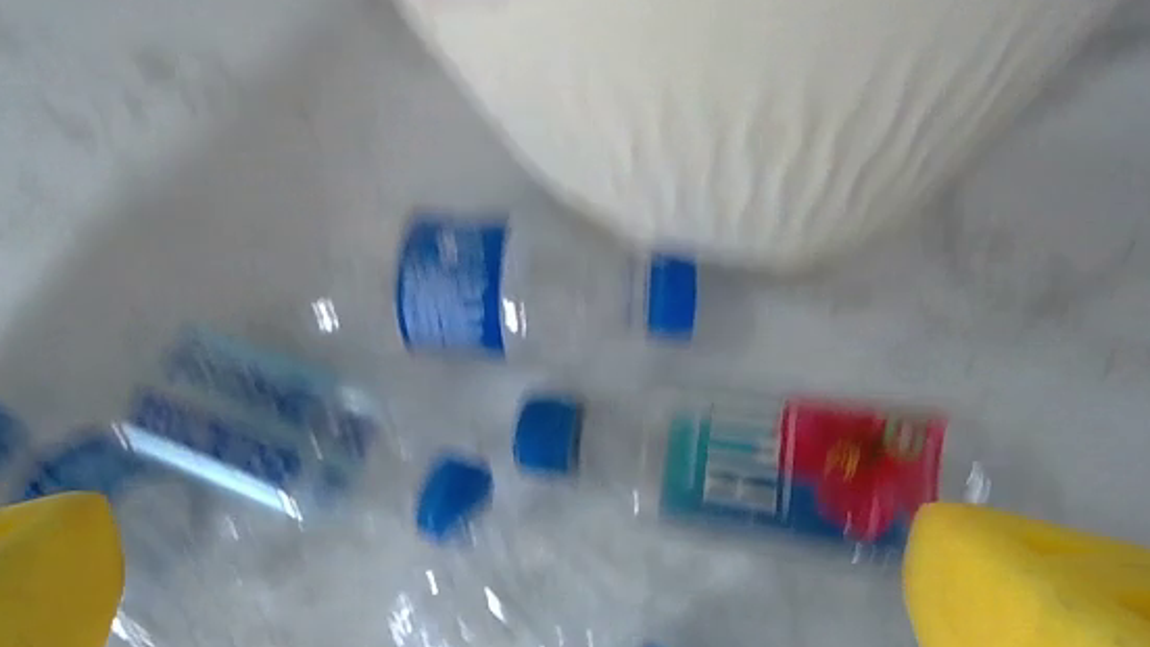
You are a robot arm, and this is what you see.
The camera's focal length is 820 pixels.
Tapping the red-flower-labelled bottle located at (794, 464) on its left side as the camera sees it: will that move the red-flower-labelled bottle located at (794, 464) away from the blue cap located at (547, 418)?
=> yes
Seen from the camera, does reaching the red-flower-labelled bottle located at (794, 464) from its left put the hand between the blue cap located at (547, 418) and the red-flower-labelled bottle located at (794, 464)?
=> yes
